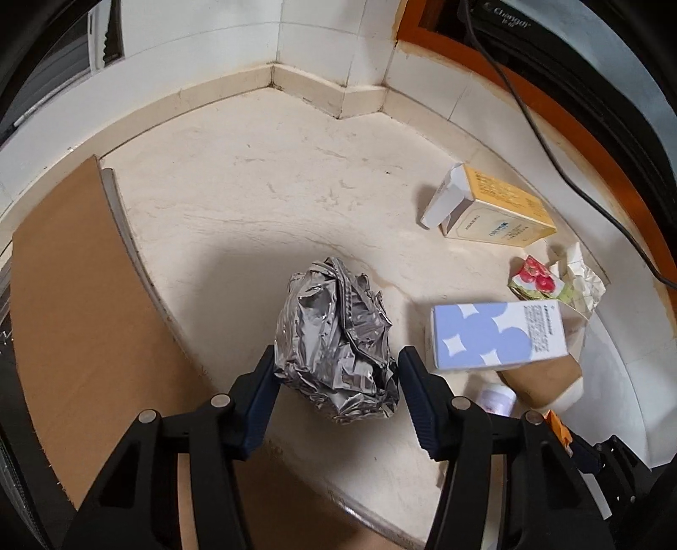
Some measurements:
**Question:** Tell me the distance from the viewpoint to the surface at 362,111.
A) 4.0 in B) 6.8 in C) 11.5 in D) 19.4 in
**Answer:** C)

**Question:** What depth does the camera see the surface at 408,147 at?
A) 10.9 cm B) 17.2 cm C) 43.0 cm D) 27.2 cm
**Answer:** D)

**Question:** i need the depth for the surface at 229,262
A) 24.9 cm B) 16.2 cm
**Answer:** B)

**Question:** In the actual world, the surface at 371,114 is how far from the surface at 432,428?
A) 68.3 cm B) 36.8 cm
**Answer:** B)

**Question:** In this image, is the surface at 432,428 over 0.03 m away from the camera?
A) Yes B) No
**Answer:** A)

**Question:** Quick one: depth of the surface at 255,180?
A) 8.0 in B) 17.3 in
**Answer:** A)

